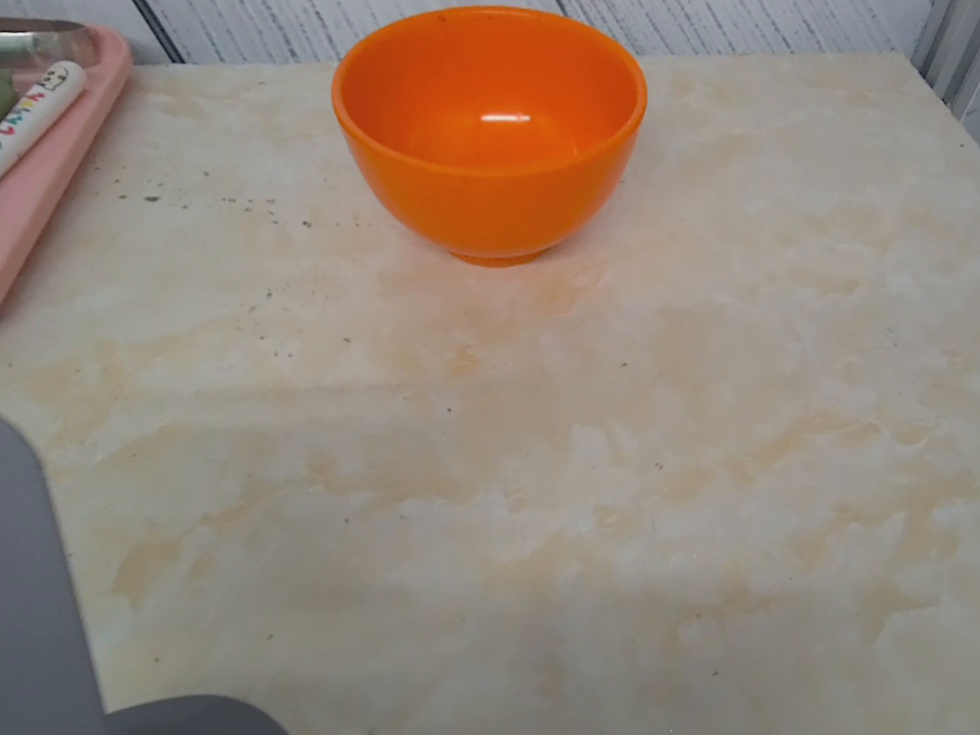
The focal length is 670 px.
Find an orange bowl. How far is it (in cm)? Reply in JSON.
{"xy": [490, 128], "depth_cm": 27.5}
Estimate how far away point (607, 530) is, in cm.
20.0
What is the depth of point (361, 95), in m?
0.235
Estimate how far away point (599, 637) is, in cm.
18.2
